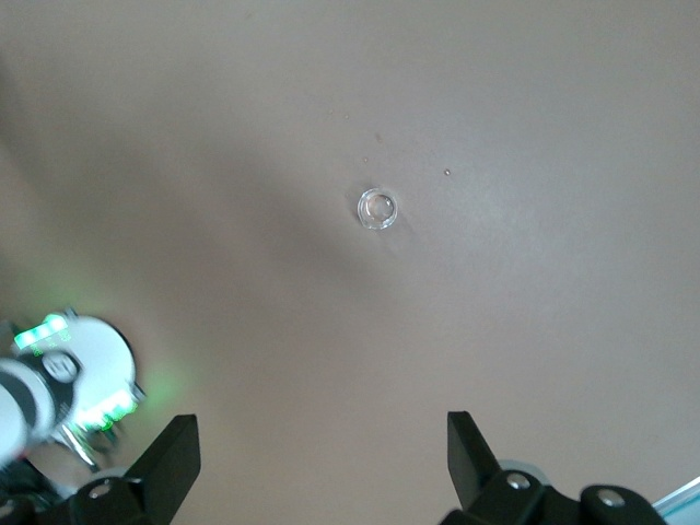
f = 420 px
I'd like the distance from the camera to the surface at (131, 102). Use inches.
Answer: About 24.1 inches
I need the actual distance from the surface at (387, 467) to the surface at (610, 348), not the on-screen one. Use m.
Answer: About 0.366 meters
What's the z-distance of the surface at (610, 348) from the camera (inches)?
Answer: About 22.6 inches
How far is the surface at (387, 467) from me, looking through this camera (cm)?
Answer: About 64.7 centimeters
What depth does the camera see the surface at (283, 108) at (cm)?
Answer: About 58.5 centimeters
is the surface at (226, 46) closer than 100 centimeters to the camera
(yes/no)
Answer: Yes
